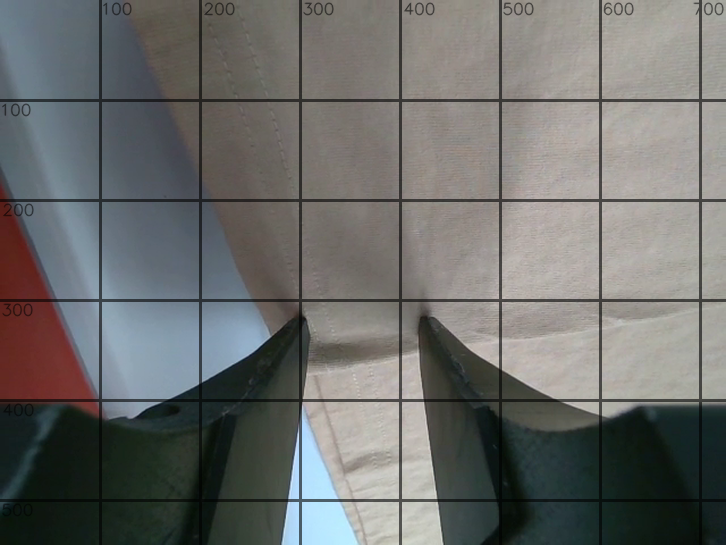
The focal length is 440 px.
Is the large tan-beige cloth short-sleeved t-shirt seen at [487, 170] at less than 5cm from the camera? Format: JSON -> {"estimate": false}
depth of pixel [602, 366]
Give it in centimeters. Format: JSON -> {"estimate_cm": 17.1}
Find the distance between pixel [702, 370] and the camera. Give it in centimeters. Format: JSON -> {"estimate_cm": 17.4}
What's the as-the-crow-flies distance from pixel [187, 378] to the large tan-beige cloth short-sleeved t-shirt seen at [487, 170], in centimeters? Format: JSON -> {"estimate_cm": 13.3}
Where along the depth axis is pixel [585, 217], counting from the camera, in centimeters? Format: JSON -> {"estimate_cm": 13.1}
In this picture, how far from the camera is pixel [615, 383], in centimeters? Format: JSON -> {"estimate_cm": 17.8}
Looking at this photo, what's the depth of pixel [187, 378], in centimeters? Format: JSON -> {"estimate_cm": 17.2}
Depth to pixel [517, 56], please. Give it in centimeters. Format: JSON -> {"estimate_cm": 10.4}
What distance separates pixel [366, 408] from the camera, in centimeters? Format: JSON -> {"estimate_cm": 18.5}
